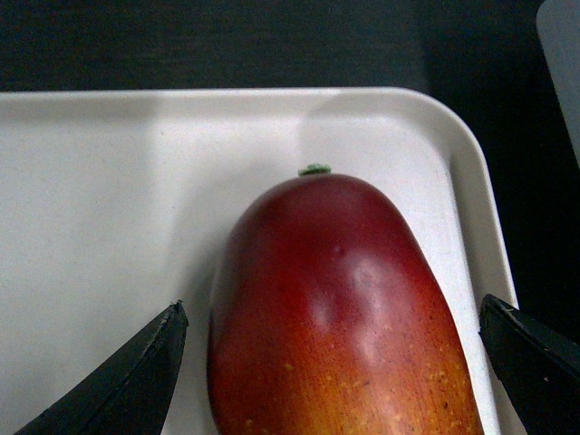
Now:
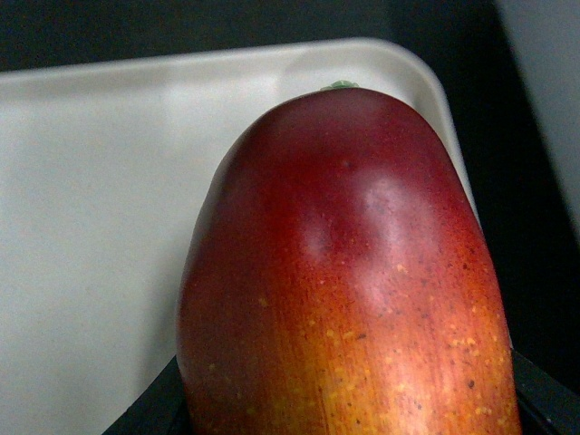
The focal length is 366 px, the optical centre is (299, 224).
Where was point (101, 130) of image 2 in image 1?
[99, 163]
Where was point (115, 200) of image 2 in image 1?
[111, 247]
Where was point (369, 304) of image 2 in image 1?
moved
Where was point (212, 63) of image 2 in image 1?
[230, 98]
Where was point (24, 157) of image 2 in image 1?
[4, 189]
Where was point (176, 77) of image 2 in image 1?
[188, 109]
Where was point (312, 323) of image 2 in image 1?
moved
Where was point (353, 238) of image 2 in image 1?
moved
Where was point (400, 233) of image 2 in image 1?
moved
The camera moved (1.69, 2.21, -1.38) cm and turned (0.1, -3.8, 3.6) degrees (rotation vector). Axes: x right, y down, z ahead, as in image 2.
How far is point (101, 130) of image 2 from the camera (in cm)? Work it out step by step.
Same point in image 1: (99, 163)
Lens distortion: small
With the camera's turn undone = (99, 163) rotated by (-0.1, 3.8, -3.6) degrees = (126, 177)
Disparity in y = 177 − 130 = 47 px
Pixels from centre = 177 − 224 = -47 px
Depth = (focal length × move down − pixels from centre × move ahead) / disparity = (366 × 2.21 − (-47) × (-1.38)) / 47 = (808.86 − 64.86) / 47 = 744 / 47 = 15.8 cm
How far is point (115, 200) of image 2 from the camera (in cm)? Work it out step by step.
Same point in image 1: (111, 247)
Lens distortion: small
With the camera's turn undone = (111, 247) rotated by (-0.1, 3.8, -3.6) degrees = (142, 258)
Disparity in y = 258 − 200 = 58 px
Pixels from centre = 258 − 224 = 34 px
Depth = (focal length × move down − pixels from centre × move ahead) / disparity = (366 × 2.21 − 34 × (-1.38)) / 58 = (808.86 − (-46.92)) / 58 = 855.78 / 58 = 14.8 cm
